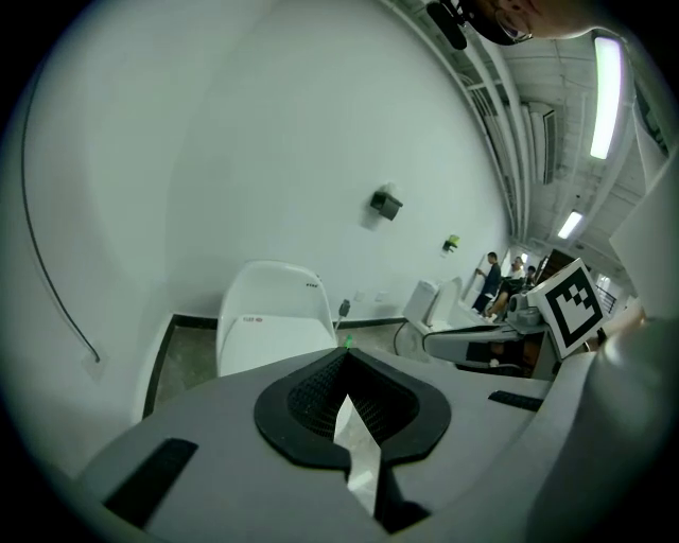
Distance from camera: which is greater, the point at (432, 322) or the point at (454, 187)?
=> the point at (454, 187)
Which one is farther, camera-wise: the point at (243, 277) or the point at (448, 262)?
=> the point at (448, 262)
Find the depth of the point at (429, 217).
=> 1.32 m
How far back from the lens is the point at (448, 307)?
=> 1.22 m
What's the distance from my viewpoint to the point at (398, 252)?
=> 1.31 m
What is the direct line distance between the point at (432, 322) and the point at (448, 262)?
=> 1.14 m
The point at (454, 187) to the point at (398, 252), how far?
=> 0.95 m
how far away is the point at (448, 307) from the point at (429, 217)
=> 0.80 m
